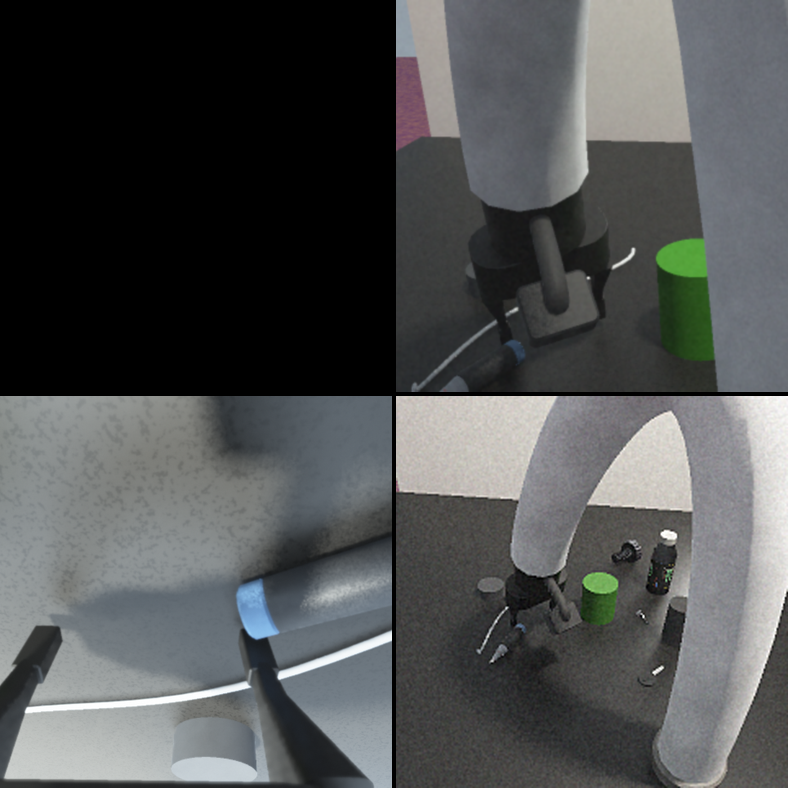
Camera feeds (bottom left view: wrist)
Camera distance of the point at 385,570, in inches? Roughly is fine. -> 4 in
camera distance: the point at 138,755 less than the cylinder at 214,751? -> No
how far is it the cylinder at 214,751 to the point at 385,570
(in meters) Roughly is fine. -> 0.13 m
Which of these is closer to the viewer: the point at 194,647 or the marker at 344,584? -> The marker at 344,584
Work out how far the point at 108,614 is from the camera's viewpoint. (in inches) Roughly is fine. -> 5 in
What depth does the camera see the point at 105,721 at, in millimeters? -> 204 mm
